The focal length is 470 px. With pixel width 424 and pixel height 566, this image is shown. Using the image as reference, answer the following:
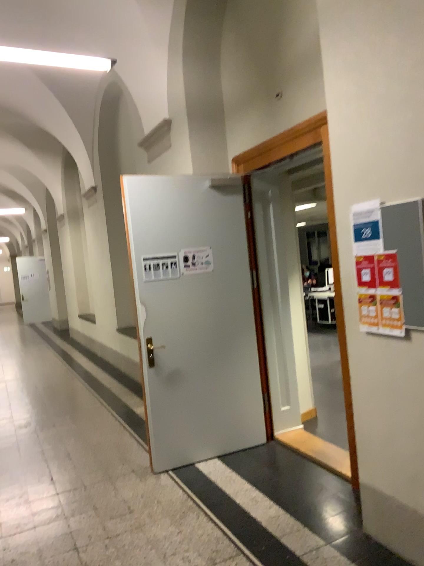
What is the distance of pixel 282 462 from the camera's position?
3557mm

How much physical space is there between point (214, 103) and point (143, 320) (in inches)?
84.8

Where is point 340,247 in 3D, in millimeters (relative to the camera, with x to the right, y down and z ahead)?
(717, -162, 2607)

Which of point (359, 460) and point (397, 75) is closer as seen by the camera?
point (397, 75)

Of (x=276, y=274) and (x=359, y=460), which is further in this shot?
(x=276, y=274)

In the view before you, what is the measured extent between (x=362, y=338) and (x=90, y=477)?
2401 millimetres

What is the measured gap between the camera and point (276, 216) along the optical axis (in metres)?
4.39

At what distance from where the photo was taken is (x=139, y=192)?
364cm

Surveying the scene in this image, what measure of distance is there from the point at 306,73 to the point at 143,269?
1.84 meters

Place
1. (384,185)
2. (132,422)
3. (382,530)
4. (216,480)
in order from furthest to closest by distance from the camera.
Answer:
(132,422)
(216,480)
(382,530)
(384,185)

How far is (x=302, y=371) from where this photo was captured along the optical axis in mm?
4371

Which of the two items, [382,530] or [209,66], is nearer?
[382,530]

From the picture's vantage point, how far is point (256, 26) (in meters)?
3.73

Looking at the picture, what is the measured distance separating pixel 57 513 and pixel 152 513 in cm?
67

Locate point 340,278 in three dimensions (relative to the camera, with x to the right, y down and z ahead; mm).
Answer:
(726, 10, 2637)

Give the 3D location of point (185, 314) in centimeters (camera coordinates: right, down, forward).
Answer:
(-21, 30, 381)

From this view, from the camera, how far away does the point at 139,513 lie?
3.05 m

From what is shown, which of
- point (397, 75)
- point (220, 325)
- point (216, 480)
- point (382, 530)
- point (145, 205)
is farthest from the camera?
point (220, 325)

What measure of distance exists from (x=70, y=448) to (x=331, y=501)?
241 cm

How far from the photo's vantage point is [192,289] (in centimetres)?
383

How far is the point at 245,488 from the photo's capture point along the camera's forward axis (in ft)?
10.6

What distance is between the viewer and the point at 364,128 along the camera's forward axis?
2.37m

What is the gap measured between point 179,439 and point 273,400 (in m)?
0.94
